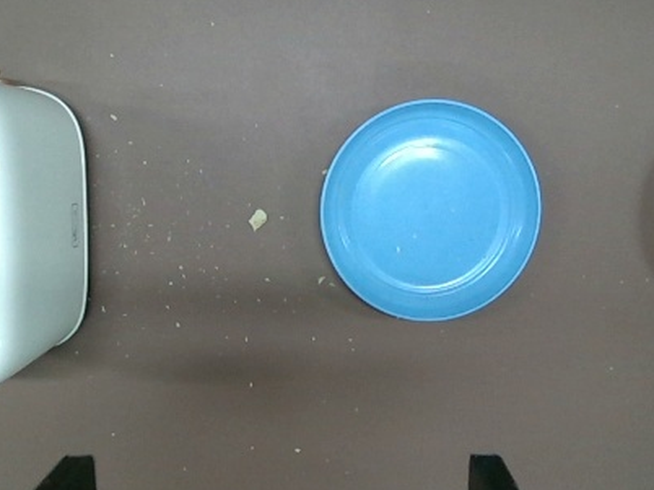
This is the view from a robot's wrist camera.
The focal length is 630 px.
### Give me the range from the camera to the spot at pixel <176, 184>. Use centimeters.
Approximately 57.1 cm.

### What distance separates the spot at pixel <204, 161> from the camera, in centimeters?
Its depth is about 57.0 cm.

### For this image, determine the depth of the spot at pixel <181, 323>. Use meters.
About 0.589 m.

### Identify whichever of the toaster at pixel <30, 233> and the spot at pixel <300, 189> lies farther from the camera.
Probably the spot at pixel <300, 189>.

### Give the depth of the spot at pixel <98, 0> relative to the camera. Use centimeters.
I'd say 54.6 cm.

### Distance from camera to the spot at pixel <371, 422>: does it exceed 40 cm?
yes

